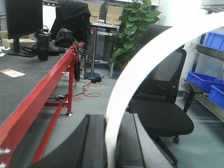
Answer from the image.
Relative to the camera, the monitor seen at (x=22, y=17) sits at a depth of 1.19m.
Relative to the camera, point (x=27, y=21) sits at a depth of 1.27m.
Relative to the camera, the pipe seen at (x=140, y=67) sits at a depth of 0.08m.
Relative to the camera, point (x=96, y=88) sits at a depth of 2.73m.
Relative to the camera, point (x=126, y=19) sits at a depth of 2.77m.
